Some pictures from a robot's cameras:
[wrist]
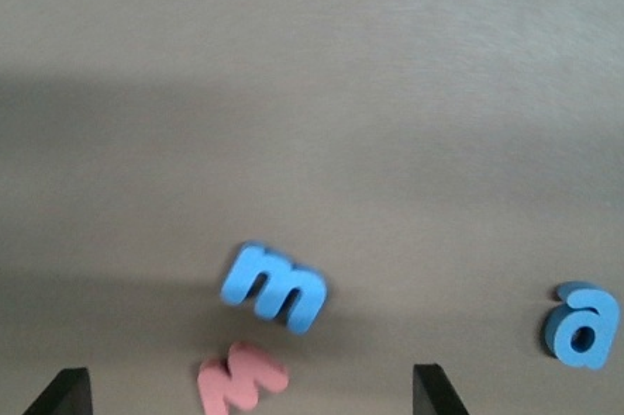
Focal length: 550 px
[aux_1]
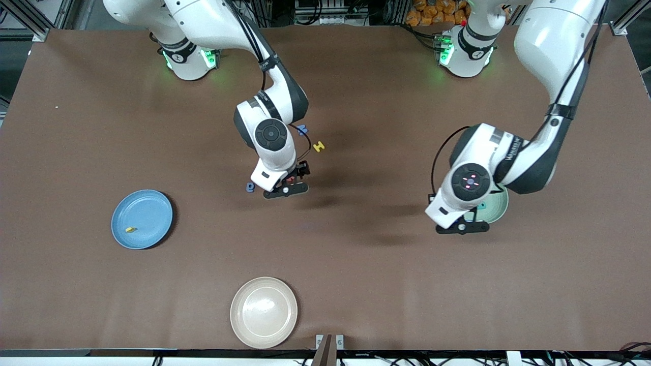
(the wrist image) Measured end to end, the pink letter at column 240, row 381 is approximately 3.3 centimeters.
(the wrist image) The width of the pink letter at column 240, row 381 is 2.1 centimeters.
